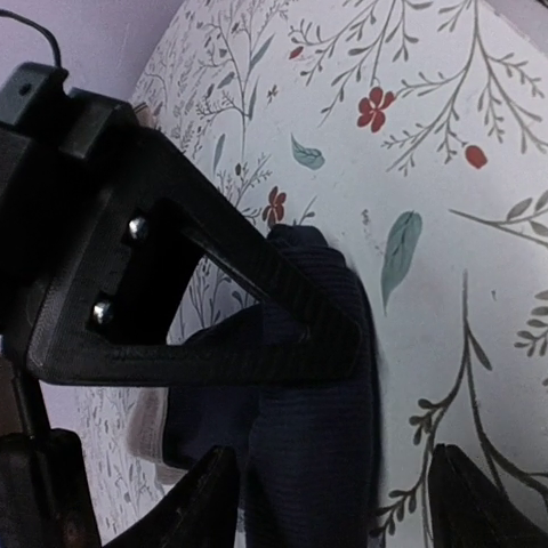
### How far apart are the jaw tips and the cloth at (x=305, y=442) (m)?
0.011

